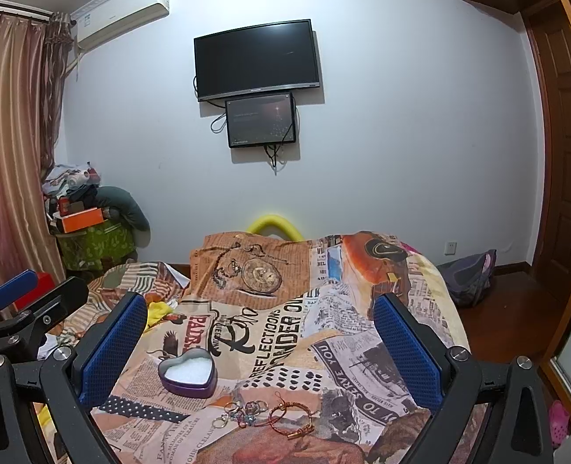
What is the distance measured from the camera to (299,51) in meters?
1.291

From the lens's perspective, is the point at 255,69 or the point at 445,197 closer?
the point at 255,69

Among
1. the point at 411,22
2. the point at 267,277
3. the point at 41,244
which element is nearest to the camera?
the point at 267,277

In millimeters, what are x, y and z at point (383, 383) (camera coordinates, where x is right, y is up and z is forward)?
(158, -236, 359)

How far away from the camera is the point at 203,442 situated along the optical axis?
0.241 metres

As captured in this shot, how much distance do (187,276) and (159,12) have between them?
1.764 meters

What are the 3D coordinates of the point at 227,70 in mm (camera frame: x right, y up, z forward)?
(-317, 943, 1359)

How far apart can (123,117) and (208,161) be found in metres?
0.770

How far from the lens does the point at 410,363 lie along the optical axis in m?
0.083

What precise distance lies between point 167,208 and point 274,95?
40.60 inches

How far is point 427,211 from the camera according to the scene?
156.3 centimetres

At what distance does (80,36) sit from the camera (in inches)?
48.73

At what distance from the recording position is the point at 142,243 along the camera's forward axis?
1860mm

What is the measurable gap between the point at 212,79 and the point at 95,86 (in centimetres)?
108.0

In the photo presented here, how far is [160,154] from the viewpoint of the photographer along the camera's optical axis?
5.337ft

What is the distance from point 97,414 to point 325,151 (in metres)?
1.553

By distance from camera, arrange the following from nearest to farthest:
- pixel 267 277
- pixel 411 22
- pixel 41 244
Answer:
pixel 267 277
pixel 411 22
pixel 41 244

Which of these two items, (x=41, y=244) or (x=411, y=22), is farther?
(x=41, y=244)

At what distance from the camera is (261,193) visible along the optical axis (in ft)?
5.397

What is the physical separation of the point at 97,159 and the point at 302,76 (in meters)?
1.621

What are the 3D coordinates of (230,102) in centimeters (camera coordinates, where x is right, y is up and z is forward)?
(-30.8, 74.5, 142.0)

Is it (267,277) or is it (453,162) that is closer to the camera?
(267,277)

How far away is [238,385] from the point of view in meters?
0.389
